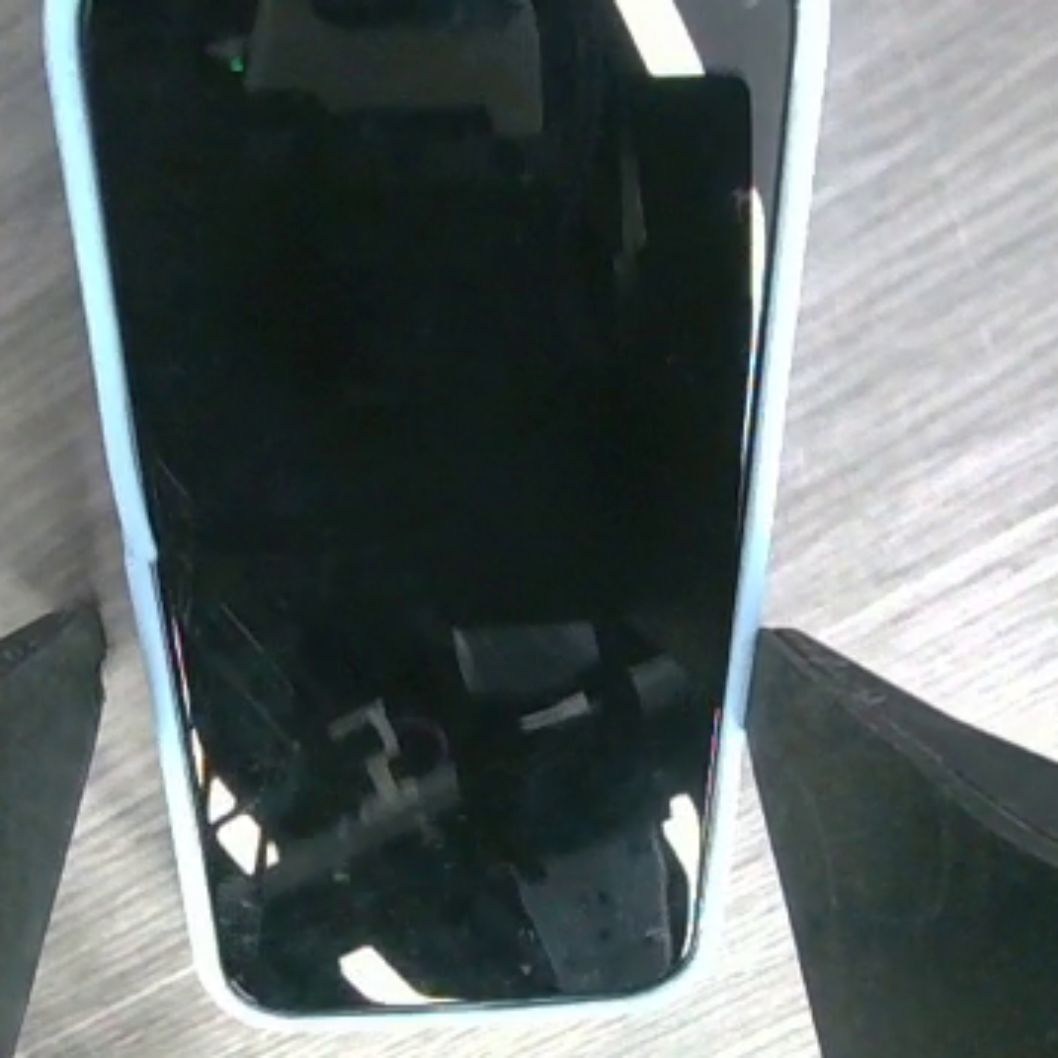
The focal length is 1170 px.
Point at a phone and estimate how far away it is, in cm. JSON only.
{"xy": [437, 152], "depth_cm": 11.9}
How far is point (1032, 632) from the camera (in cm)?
16.3
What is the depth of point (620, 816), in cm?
16.0
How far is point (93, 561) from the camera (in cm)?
14.6
